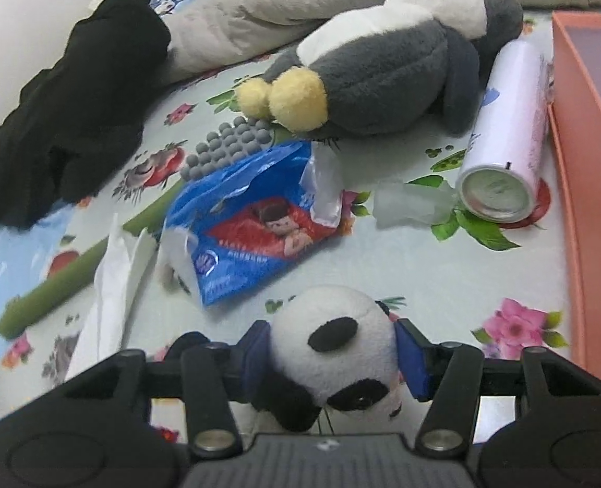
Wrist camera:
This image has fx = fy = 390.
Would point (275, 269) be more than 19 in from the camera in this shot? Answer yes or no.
No
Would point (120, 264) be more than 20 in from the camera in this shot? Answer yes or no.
No
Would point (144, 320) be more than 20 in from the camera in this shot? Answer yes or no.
No
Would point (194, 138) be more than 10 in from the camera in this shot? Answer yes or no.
Yes
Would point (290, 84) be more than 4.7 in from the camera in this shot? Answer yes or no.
Yes
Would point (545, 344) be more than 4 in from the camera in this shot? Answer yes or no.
Yes
